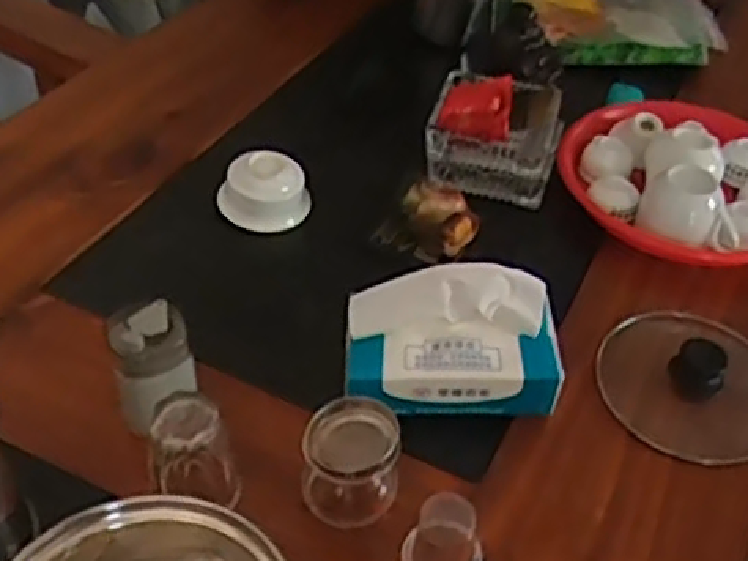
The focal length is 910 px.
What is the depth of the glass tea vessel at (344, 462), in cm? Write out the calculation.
Edge pixels: (348, 396), (348, 529)
Physical span: about 8.9 cm
Apparent span = 529 - 396 = 133 px
Depth = focal length * physical span / apparent span = 910 * 8.9 / 133 = 60.9 cm
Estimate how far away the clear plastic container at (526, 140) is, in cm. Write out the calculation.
Edge pixels: (426, 122), (556, 155)
Physical span: about 13.5 cm
Apparent span = sqrt((556 - 426)^2 + (155 - 122)^2) = 134 px
Depth = focal length * physical span / apparent span = 910 * 13.5 / 134 = 91.7 cm
